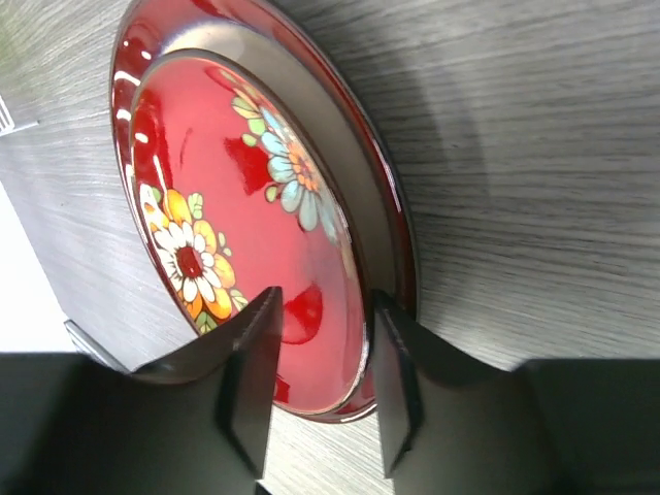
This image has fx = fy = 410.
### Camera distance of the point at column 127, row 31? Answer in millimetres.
Maybe 170 millimetres.

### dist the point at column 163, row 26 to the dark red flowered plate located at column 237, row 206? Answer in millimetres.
It's about 75 millimetres.

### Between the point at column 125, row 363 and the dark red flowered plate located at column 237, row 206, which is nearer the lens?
The dark red flowered plate located at column 237, row 206 is nearer.

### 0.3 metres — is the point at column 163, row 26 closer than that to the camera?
yes

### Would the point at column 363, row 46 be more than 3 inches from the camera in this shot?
yes

